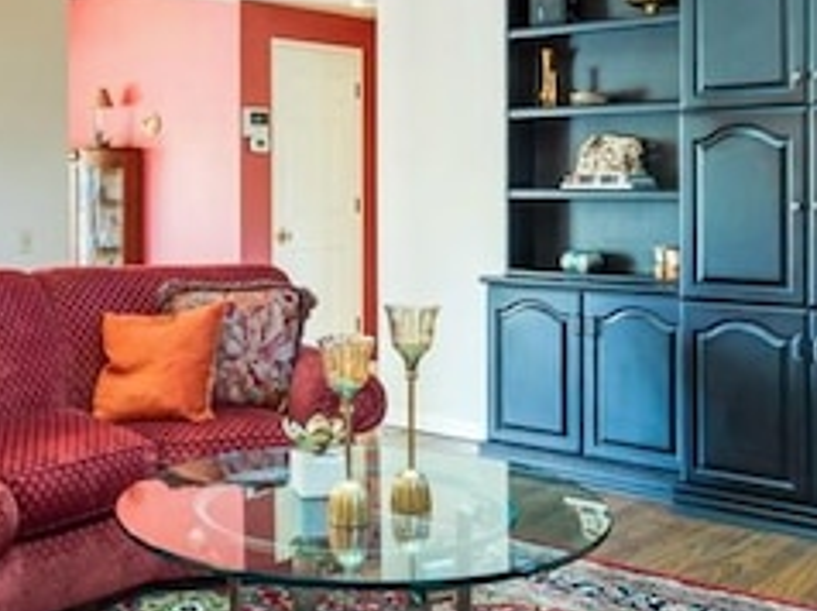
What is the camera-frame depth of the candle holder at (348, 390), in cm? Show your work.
Opposite edges: (329, 335), (352, 477)
True span across the line of sight ~ 34.6 cm
Apparent span = sqrt((352 - 329)**2 + (477 - 335)**2) = 144 px
Focal length ~ 1190 px
Depth = focal length * true span / apparent span = 1190 * 34.6 / 144 = 285.9 cm
